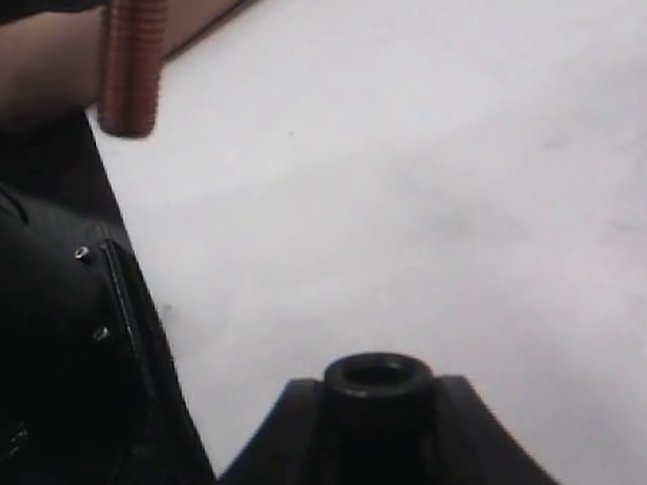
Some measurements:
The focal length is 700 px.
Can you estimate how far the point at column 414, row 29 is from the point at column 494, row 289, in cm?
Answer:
19.8 centimetres
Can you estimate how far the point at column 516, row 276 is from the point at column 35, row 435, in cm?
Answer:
24.2 centimetres
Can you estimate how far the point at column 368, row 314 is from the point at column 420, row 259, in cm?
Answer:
3.3 centimetres
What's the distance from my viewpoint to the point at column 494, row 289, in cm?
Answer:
28.3 centimetres
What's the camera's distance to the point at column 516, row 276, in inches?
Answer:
11.1 inches
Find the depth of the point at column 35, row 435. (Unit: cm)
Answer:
35.5 centimetres
